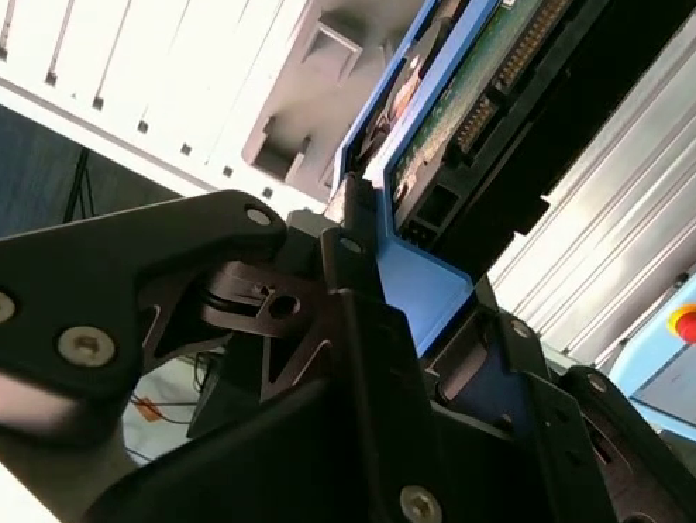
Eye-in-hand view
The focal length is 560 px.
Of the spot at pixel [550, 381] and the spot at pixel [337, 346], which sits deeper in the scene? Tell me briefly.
The spot at pixel [550, 381] is deeper.

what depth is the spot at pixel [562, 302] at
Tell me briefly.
56.3 cm from the camera.

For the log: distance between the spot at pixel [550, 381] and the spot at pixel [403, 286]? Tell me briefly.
4.1 cm

